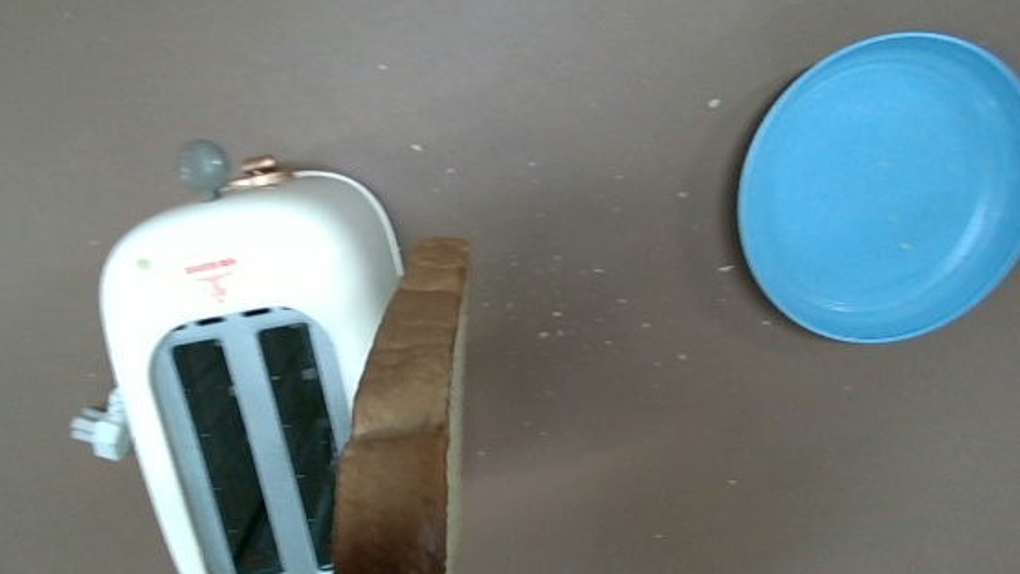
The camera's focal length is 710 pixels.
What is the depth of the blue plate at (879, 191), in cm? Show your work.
Physical size ≈ 19.8 cm
Edge pixels: (878, 37), (878, 342)
Apparent size = 342 − 37 = 305 px
Depth = focal length × physical size / apparent size = 710 × 19.8 / 305 = 46.1 cm
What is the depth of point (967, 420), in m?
0.516
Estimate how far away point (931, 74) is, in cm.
45.1
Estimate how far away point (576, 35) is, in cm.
45.1
